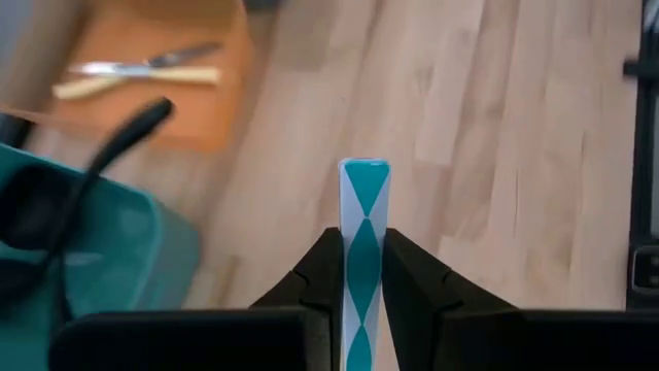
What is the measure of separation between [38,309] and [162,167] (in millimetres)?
194

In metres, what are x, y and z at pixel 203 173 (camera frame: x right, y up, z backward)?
(-0.154, 0.018, -0.398)

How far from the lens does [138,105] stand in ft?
1.390

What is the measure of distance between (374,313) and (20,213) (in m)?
0.441

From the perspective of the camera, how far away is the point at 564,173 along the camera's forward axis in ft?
1.241

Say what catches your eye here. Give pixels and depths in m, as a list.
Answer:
- teal-and-white patterned knife (362, 257): 0.099 m

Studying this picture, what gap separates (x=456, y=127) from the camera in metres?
0.398

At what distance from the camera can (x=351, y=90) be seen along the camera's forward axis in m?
0.417

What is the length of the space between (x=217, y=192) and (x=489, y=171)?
0.317m

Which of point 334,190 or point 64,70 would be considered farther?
point 64,70

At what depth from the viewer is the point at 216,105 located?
1.225ft

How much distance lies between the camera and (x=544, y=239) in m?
0.361

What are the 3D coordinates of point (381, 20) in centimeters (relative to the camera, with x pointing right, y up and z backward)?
(6.5, 22.3, -44.0)

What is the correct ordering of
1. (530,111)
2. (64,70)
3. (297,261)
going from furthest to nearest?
(64,70)
(530,111)
(297,261)

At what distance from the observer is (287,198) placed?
38.6 centimetres

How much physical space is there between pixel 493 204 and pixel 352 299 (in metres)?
0.325

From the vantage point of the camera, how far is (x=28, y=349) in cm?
30.1
